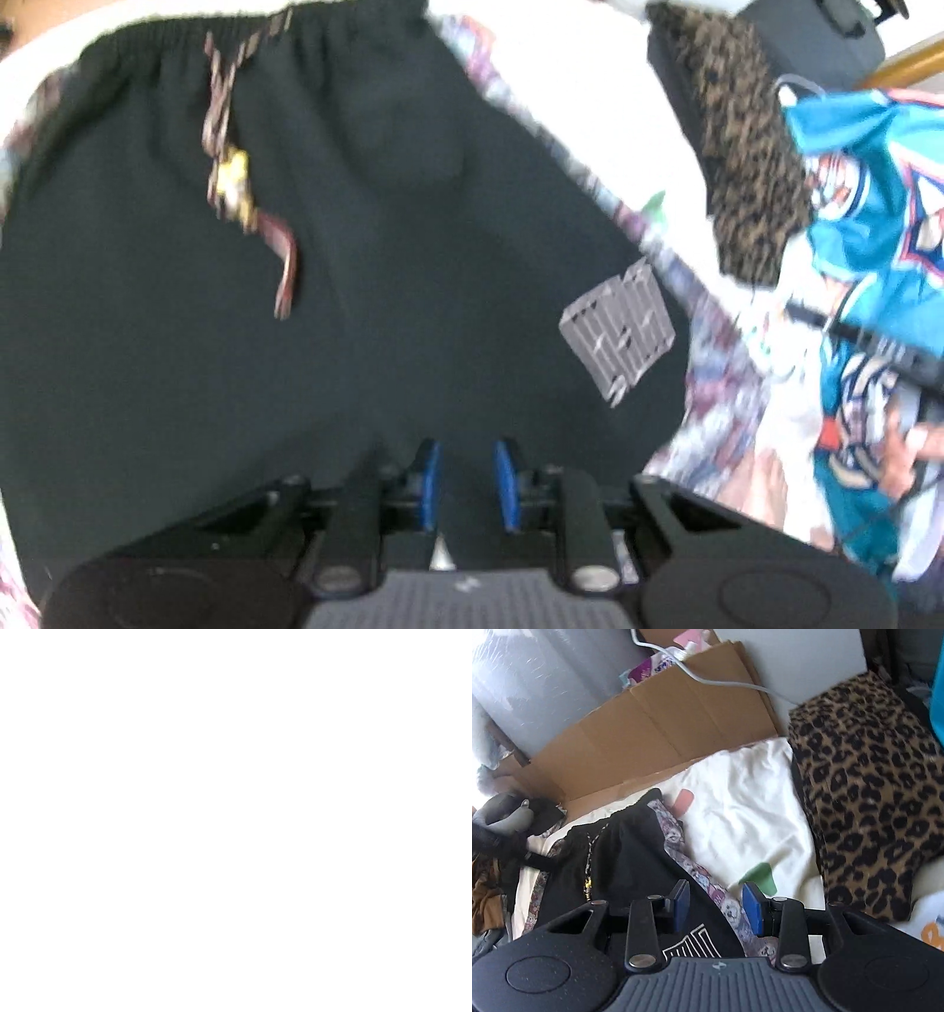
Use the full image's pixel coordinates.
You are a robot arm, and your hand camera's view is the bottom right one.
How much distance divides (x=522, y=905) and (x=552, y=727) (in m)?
0.503

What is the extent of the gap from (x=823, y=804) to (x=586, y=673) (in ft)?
1.954

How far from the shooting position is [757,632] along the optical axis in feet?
1.070

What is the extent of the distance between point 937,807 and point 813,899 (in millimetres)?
181

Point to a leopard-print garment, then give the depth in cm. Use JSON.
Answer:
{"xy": [879, 799], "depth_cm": 23.2}

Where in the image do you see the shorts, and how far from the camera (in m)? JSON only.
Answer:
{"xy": [626, 854], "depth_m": 0.413}

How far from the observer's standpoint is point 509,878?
570 millimetres

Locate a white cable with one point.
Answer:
(717, 683)

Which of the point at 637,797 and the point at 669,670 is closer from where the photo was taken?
the point at 669,670

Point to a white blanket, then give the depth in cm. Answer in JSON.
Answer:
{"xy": [751, 813], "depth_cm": 38.4}

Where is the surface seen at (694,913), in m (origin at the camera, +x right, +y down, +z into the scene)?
(-0.017, 0.113, 0.300)

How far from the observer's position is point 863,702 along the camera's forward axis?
30.3 centimetres

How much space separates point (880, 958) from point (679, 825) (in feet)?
1.318

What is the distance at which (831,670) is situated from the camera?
347mm

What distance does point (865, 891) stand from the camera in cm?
22.8

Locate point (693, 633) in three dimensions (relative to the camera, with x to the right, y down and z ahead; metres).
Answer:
(-0.042, -0.436, 0.481)

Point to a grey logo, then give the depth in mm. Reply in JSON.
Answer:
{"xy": [689, 944], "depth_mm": 280}

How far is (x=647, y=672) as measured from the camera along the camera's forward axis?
468mm

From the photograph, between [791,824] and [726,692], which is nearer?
[791,824]

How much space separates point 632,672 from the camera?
47.2 cm

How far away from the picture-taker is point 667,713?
482 millimetres

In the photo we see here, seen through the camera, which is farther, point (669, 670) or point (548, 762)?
point (548, 762)
